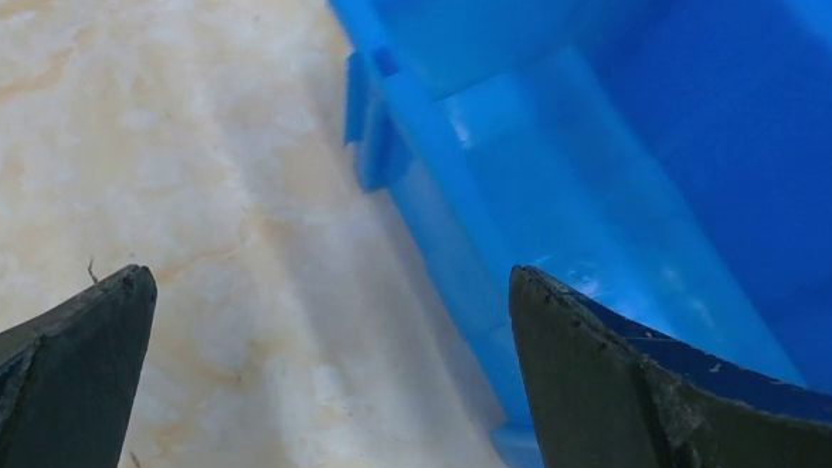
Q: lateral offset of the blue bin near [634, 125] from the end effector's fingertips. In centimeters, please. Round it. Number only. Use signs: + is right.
15

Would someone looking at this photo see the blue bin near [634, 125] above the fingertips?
yes

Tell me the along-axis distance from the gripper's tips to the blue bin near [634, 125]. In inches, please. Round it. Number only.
6

